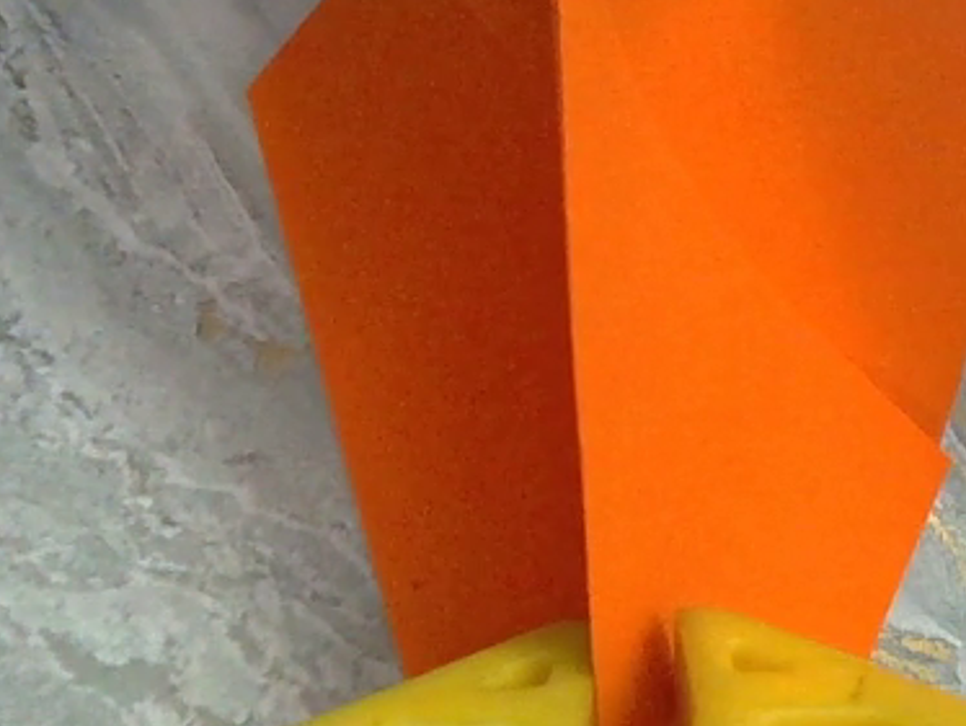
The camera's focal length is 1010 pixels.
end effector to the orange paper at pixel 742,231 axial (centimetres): 3.7
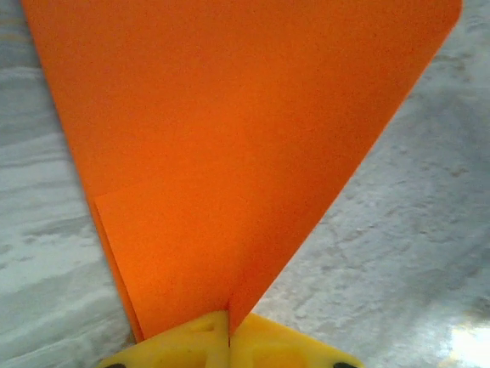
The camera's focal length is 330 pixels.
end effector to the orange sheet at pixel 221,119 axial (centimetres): 2.9
